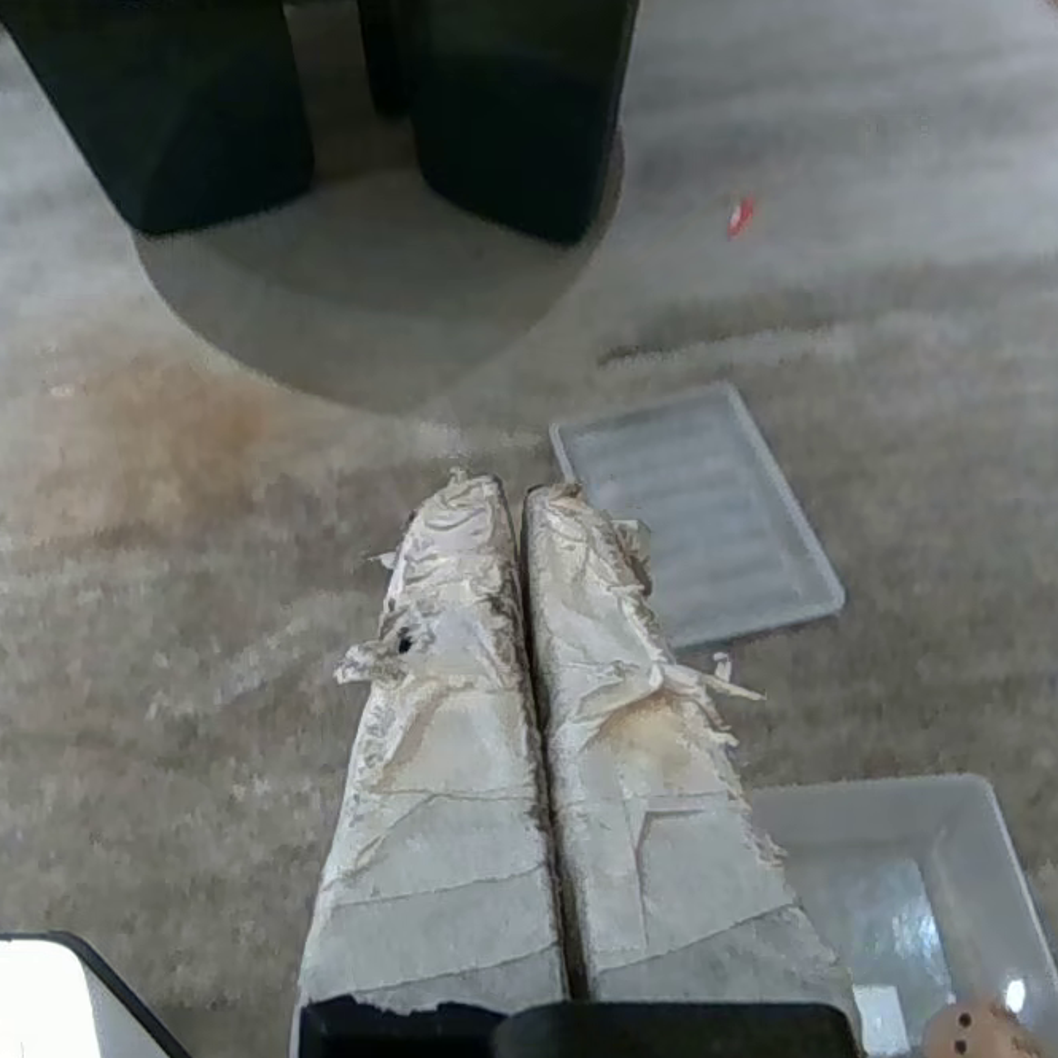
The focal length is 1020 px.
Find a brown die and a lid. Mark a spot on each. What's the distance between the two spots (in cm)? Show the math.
Brown die: at (980, 1049), depth: about 58.9 cm
Lid: at (697, 505), depth: about 92.1 cm
Offset in the image plane: about 35.0 cm
Depth offset = 92.1 - 58.9 = 33.2 cm
Straight-line distance = sqrt(offset in the image plane^2 + depth offset^2) = sqrt(35.0^2 + 33.2^2) = 48.2 cm
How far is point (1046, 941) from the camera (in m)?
0.67
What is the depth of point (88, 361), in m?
1.14
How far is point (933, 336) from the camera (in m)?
1.02
